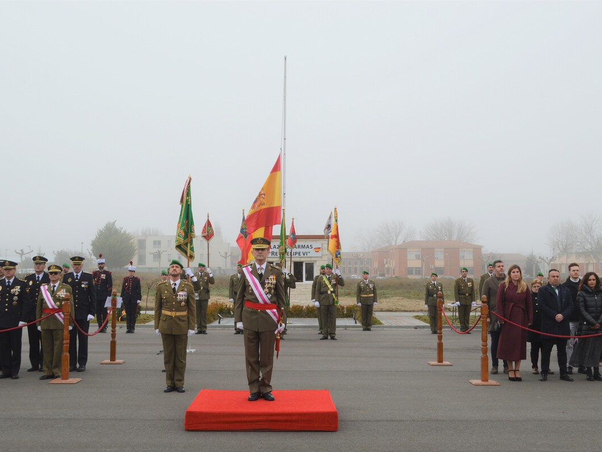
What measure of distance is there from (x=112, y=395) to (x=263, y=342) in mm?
2593

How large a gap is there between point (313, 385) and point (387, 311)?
18131mm

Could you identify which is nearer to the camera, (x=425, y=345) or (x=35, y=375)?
(x=35, y=375)

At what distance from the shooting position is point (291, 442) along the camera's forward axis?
555 centimetres

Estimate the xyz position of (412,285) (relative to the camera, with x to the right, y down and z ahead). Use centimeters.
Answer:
(1187, 635, 5552)

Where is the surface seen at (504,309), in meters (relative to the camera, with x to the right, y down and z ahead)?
(3.59, 1.47, 9.20)

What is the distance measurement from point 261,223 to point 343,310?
9375mm

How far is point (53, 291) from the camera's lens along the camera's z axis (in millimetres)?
9162

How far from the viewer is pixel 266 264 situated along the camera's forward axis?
7.04 metres

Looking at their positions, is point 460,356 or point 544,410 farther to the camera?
point 460,356

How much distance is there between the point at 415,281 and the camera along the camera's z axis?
6616cm

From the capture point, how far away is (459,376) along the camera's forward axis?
9177 millimetres

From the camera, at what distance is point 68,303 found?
28.7 feet

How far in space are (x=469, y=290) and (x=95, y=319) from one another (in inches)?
504

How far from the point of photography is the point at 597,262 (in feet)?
247

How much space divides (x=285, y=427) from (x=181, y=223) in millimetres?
6900

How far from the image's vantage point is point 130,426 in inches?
237

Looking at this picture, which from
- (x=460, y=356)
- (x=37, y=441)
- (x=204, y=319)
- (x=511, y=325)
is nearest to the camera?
(x=37, y=441)

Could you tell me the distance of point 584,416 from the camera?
6.58 meters

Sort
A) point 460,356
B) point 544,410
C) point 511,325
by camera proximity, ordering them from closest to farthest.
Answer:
point 544,410, point 511,325, point 460,356

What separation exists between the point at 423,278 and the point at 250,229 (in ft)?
219

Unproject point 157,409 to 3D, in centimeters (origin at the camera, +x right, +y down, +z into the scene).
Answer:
(-187, 238, 679)

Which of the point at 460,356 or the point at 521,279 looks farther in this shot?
the point at 460,356
